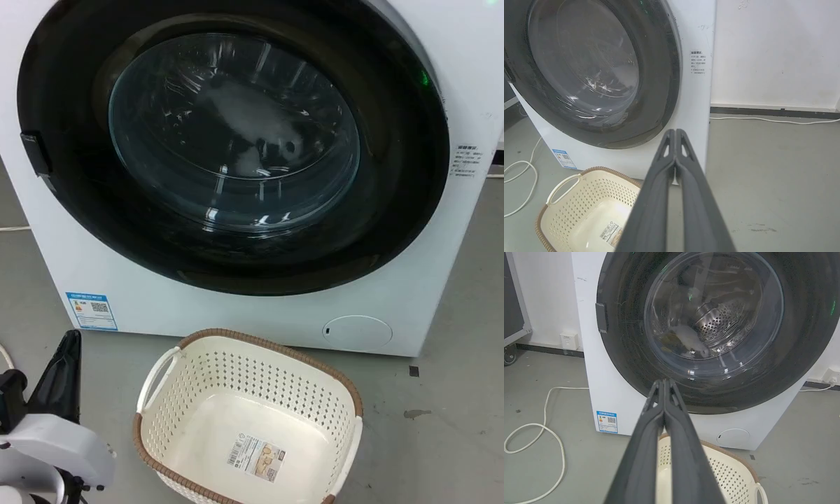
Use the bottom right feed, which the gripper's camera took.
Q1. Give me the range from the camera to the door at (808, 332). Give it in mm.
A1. About 351 mm.

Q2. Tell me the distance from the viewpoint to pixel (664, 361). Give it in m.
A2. 0.464 m, roughly.

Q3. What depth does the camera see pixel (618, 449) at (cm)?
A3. Somewhere near 62.0 cm.

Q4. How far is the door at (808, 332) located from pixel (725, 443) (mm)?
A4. Around 454 mm.

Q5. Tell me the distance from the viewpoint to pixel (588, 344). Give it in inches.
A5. 16.7 in, roughly.

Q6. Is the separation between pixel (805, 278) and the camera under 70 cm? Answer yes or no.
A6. Yes

